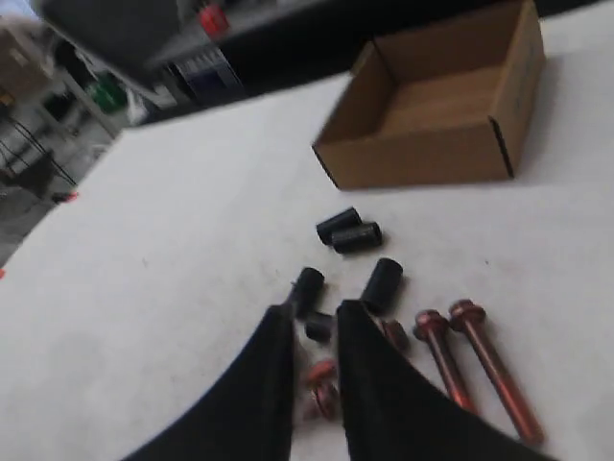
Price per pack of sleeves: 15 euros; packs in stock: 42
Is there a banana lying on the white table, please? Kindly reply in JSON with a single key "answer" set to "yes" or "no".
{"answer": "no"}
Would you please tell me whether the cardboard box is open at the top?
Yes, the cardboard box is open at the top.
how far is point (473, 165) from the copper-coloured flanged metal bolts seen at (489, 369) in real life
5.8 in.
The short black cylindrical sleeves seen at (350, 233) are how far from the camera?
13.2 in.
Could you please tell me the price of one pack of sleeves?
15 euros
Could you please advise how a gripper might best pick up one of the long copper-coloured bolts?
Grip it across the middle of its shaft, keeping the jaws clear of the neighbouring bolt.
